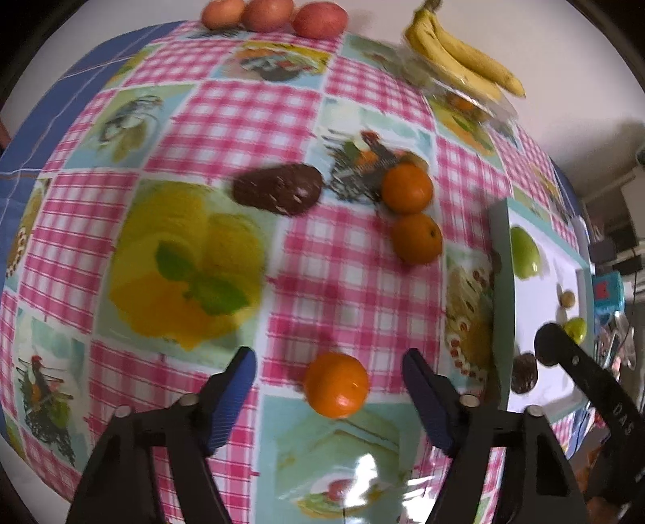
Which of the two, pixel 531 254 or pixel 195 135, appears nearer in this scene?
pixel 195 135

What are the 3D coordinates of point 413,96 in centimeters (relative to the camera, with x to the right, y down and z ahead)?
(10.7, -23.0, 22.7)

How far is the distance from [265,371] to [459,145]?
11.53 inches

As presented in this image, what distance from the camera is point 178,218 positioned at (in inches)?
5.51

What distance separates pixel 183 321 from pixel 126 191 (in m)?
0.11

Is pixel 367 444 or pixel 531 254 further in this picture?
pixel 531 254

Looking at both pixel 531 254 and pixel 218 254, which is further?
pixel 531 254

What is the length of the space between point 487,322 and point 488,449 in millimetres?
172

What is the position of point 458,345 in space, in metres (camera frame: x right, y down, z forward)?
(0.105, 0.049, 0.174)

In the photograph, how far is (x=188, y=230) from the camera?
5.53 inches

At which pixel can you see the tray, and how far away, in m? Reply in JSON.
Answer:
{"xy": [502, 258], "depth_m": 0.183}

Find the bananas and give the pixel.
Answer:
[464,68]

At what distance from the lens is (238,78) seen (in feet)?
0.57

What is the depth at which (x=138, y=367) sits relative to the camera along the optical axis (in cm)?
11.5

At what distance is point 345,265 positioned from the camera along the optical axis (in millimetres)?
162

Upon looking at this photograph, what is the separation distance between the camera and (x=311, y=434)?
0.439 feet

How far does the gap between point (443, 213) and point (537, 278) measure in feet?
0.53

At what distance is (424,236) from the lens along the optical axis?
15.1 centimetres

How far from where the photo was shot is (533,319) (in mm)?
204
